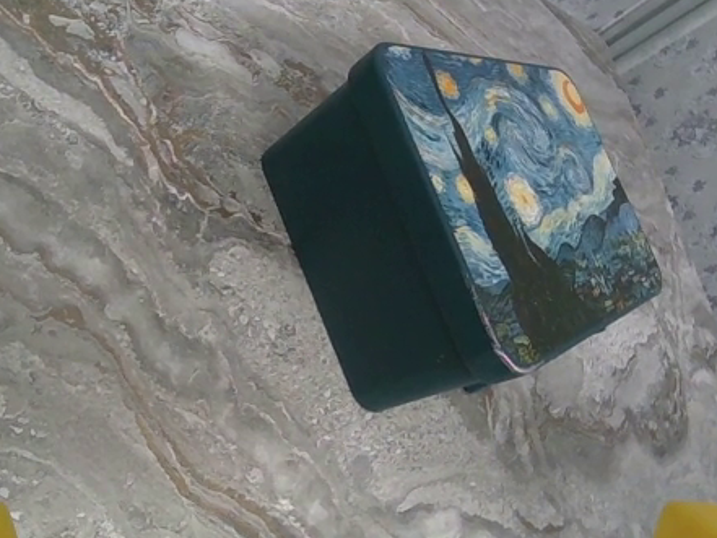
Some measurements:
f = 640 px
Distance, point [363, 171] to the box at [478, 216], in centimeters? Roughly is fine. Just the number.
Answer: 5
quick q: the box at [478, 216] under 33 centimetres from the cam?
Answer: Yes
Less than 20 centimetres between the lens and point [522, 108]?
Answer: No
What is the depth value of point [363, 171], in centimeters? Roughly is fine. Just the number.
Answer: 24
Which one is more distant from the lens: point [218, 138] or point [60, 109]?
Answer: point [218, 138]
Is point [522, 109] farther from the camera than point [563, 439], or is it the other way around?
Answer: point [563, 439]
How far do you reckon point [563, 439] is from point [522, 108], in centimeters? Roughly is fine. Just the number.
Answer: 18
